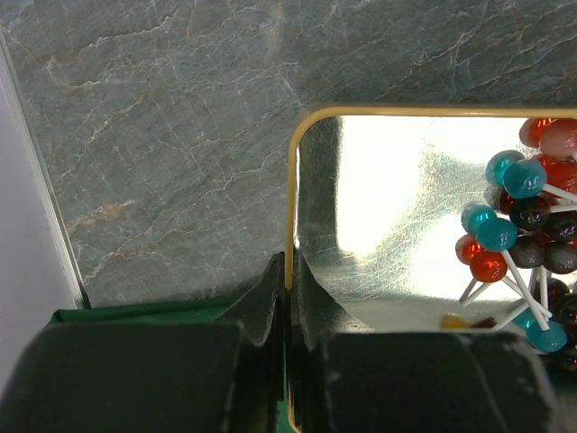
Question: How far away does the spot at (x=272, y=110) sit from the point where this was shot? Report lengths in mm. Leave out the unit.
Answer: 197

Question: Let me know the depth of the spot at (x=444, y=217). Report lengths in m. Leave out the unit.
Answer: 0.173

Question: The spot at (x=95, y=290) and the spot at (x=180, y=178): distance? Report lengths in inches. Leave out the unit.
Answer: 5.0

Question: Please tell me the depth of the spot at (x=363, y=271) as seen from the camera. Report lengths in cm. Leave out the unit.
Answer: 19.0

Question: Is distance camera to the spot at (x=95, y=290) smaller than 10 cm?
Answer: No.

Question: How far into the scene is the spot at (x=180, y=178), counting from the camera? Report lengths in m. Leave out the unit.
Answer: 0.225

